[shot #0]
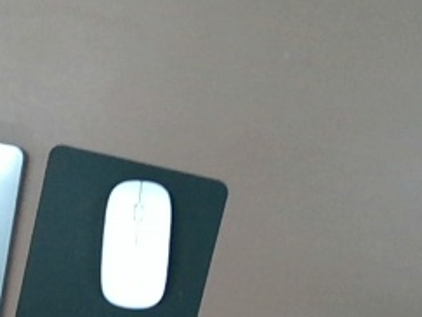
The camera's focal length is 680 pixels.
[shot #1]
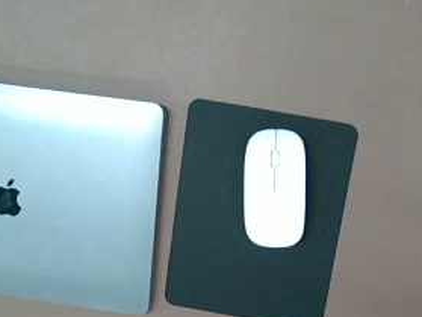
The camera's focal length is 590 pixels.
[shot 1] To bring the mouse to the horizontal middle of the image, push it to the left.
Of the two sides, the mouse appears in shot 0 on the left.
